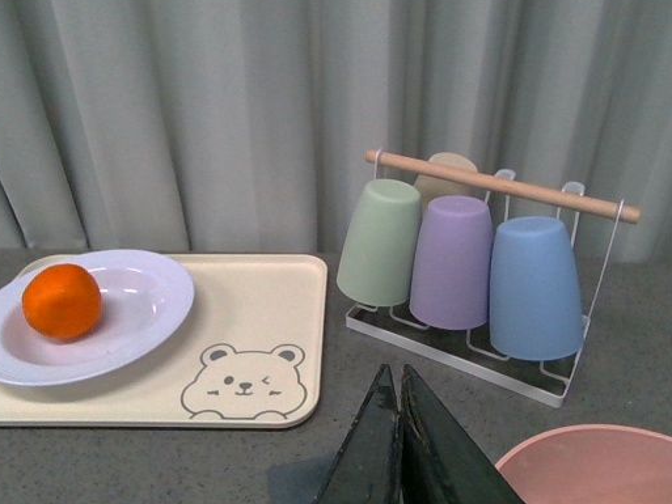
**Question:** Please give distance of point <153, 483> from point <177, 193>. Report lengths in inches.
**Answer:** 15.0

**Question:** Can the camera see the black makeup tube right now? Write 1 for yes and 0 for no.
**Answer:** 0

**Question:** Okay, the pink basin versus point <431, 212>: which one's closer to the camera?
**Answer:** pink basin

